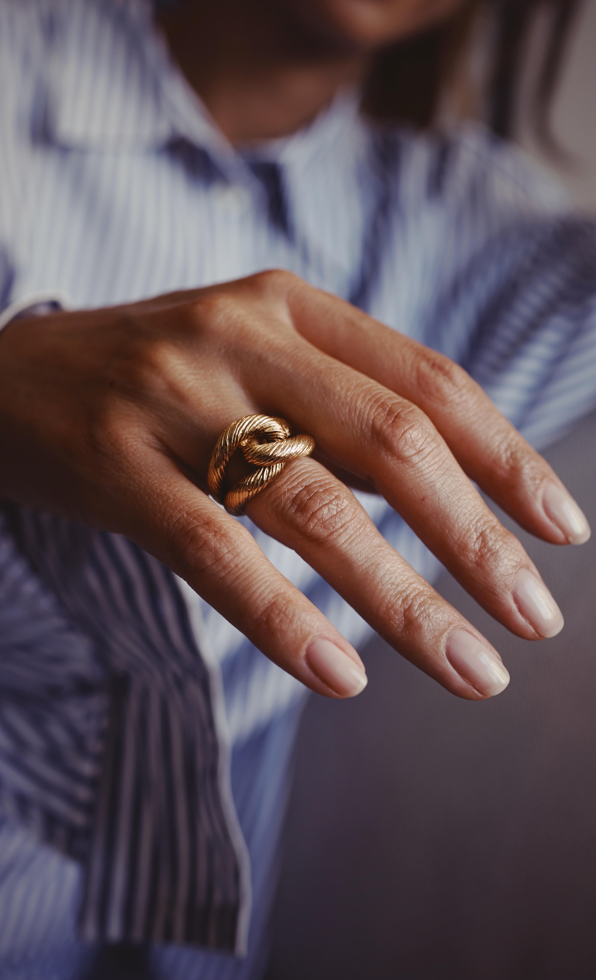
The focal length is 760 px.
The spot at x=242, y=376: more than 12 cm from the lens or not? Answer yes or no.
yes
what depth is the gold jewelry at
15.4 cm
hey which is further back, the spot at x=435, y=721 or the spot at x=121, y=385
the spot at x=435, y=721
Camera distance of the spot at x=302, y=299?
18.6 cm
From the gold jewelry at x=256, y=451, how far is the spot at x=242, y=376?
2.5 cm
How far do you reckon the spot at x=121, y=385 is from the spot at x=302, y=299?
4.9 cm
